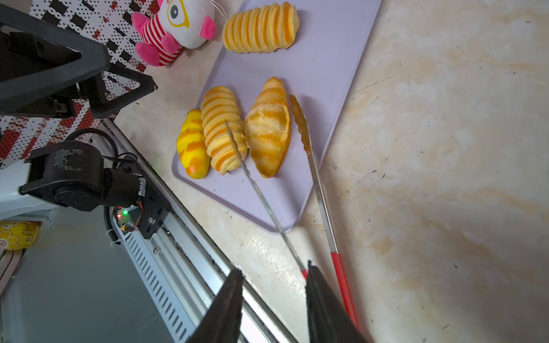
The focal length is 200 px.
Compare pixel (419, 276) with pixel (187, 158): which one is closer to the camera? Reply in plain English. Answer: That's pixel (419, 276).
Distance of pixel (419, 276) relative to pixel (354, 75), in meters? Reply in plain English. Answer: That's roughly 0.234 m.
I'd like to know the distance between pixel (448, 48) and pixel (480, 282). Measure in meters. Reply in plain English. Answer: I'd say 0.235 m.
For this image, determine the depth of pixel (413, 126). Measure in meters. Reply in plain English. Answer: That's 0.229 m.
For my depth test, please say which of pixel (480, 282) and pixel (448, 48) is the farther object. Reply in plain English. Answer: Probably pixel (448, 48).
